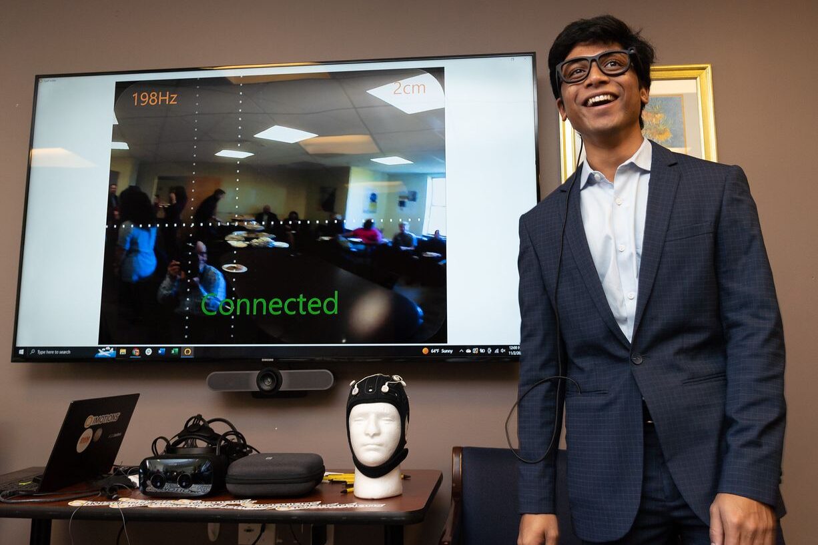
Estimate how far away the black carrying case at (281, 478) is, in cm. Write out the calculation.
Endpoints: (225, 475), (324, 475)
Physical size ≈ 27.1 cm
Apparent size = 324 − 225 = 99 px
Focal length ≈ 620 px
Depth = focal length × physical size / apparent size = 620 × 27.1 / 99 = 169.7 cm
